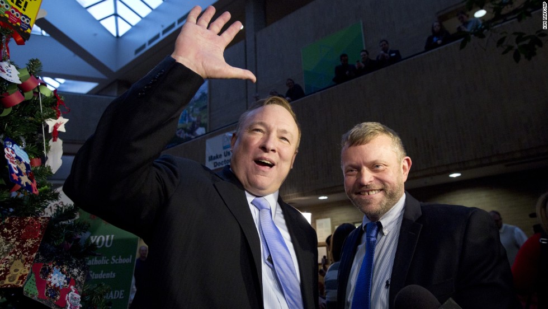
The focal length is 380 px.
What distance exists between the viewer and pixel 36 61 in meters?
1.95

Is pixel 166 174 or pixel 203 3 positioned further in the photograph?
pixel 203 3

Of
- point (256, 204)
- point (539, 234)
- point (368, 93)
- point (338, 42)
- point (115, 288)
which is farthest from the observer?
point (338, 42)

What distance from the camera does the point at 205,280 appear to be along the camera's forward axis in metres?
1.10

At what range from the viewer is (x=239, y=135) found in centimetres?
159

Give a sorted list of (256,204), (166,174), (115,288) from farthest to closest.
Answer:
(115,288), (256,204), (166,174)

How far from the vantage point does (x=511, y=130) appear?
17.2 feet

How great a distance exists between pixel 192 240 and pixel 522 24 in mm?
6209

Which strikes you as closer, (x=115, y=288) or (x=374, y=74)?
(x=115, y=288)

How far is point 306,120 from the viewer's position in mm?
7891

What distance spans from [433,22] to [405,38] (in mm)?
643

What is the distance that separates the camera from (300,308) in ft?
4.34

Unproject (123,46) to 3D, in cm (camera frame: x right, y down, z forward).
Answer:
(-642, -463, 1608)

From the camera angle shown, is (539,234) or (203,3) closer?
(539,234)

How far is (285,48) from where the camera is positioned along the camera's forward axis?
10.7 metres

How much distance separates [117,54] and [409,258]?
17.0 meters

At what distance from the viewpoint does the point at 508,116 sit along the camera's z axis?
17.3ft

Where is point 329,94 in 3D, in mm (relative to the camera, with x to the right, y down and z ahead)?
(1110, -1200, 7574)

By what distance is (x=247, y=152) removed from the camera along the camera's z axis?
4.95 feet

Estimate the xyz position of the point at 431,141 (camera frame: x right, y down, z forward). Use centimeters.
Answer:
(249, -20, 595)

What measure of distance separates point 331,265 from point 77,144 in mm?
12860

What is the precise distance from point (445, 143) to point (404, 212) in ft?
15.2

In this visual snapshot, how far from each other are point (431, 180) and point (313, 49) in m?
4.89
